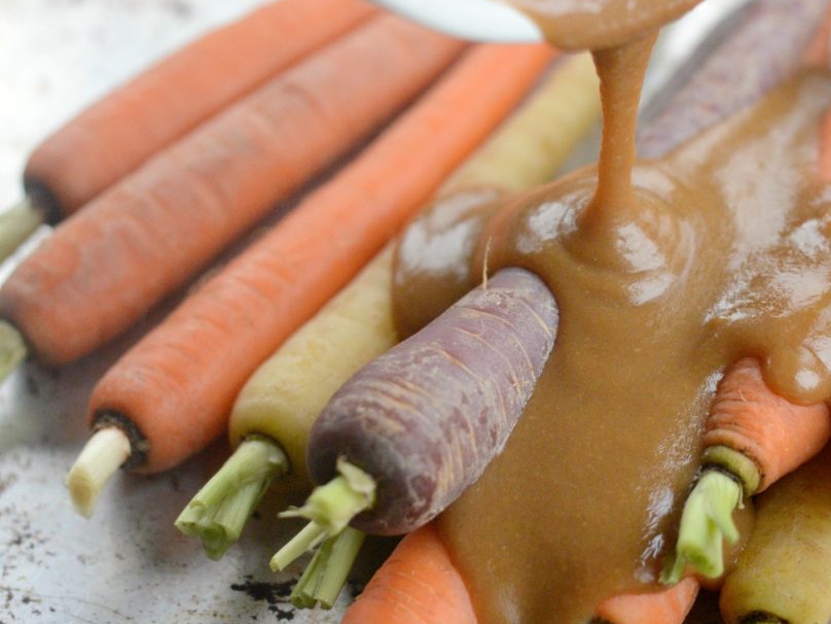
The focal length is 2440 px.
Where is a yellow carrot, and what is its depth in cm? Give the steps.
Pixel: (372, 316)
Endpoints: (184, 530), (590, 61)
Size in pixels = sqrt((590 - 184)^2 + (530 - 61)^2) = 620 px
Actual size: about 11.1 cm
Distance from the camera = focal length * actual size / size in pixels = 2440 * 11.1 / 620 = 43.7 cm
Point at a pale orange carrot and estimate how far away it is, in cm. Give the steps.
Pixel: (289, 273)
Endpoints: (71, 488), (541, 43)
Size in pixels = sqrt((541 - 71)^2 + (488 - 43)^2) = 647 px
Actual size: about 12.1 cm
Distance from the camera = focal length * actual size / size in pixels = 2440 * 12.1 / 647 = 45.6 cm
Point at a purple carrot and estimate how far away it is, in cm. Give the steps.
Pixel: (430, 412)
Endpoints: (285, 560), (548, 290)
Size in pixels = sqrt((548 - 285)^2 + (560 - 290)^2) = 377 px
Actual size: about 6.0 cm
Distance from the camera = focal length * actual size / size in pixels = 2440 * 6.0 / 377 = 38.8 cm
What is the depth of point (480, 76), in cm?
51.9
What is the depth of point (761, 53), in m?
0.501
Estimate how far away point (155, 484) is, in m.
0.435
